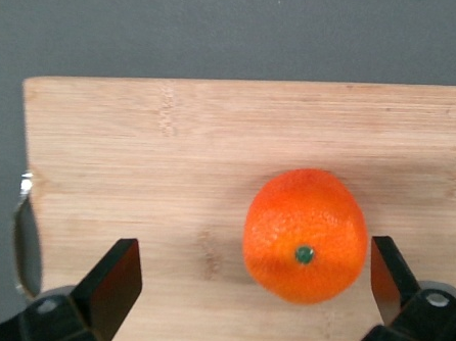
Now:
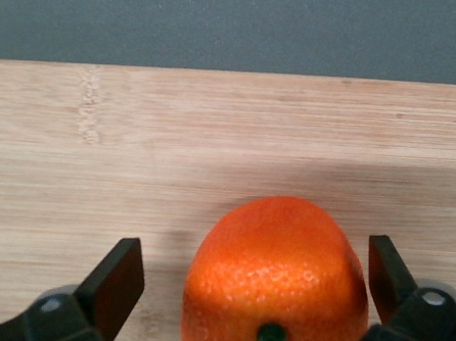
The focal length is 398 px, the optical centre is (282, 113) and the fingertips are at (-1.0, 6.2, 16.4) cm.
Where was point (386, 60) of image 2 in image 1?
[379, 68]
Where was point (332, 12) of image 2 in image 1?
[338, 35]
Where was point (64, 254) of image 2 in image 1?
[151, 215]
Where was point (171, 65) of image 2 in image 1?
[221, 77]
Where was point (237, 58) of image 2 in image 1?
[269, 70]
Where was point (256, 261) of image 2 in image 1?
[292, 207]
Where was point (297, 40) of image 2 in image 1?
[312, 56]
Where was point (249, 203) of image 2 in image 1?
[284, 174]
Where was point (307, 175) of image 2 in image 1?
[323, 153]
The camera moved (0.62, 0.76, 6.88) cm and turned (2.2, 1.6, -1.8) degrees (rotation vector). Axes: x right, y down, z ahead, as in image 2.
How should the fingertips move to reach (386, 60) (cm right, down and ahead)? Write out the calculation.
In image 1: (379, 68)
Lens distortion: small
Without the rotation = (379, 68) rotated by (-2.2, -1.6, 1.8) degrees = (368, 87)
Shift in y = 87 - 60 = 27 px
Pixels from centre = 87 - 113 = -26 px
Depth = (focal length * move down - pixels from centre * move ahead) / shift = (398 * 0.76 - (-26) * 6.88) / 27 = (302.48 - (-178.88)) / 27 = 481.36 / 27 = 17.8 cm
Right of the camera = (x - centre x) * depth / focal length = (386 - 282) * 17.8 / 398 = 4.7 cm
Down from the camera = (y - centre y) * depth / focal length = (60 - 113) * 17.8 / 398 = -2.4 cm
From the fingertips = (right, down, depth) - fingertips = (4.7, -2.4, 17.8) - (-1.0, 6.2, 16.4) = (5.7, -8.6, 1.4) cm
Would the fingertips close on that exact spot? no
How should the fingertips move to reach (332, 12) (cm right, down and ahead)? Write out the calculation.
In image 1: (338, 35)
Lens distortion: small
Without the rotation = (338, 35) rotated by (-2.2, -1.6, 1.8) degrees = (329, 53)
Shift in y = 53 - 12 = 41 px
Pixels from centre = 53 - 113 = -60 px
Depth = (focal length * move down - pixels from centre * move ahead) / shift = (398 * 0.76 - (-60) * 6.88) / 41 = (302.48 - (-412.8)) / 41 = 715.28 / 41 = 17.4 cm
Right of the camera = (x - centre x) * depth / focal length = (332 - 282) * 17.4 / 398 = 2.2 cm
Down from the camera = (y - centre y) * depth / focal length = (12 - 113) * 17.4 / 398 = -4.4 cm
From the fingertips = (right, down, depth) - fingertips = (2.2, -4.4, 17.4) - (-1.0, 6.2, 16.4) = (3.2, -10.6, 1.0) cm
Would the fingertips close on that exact spot? no
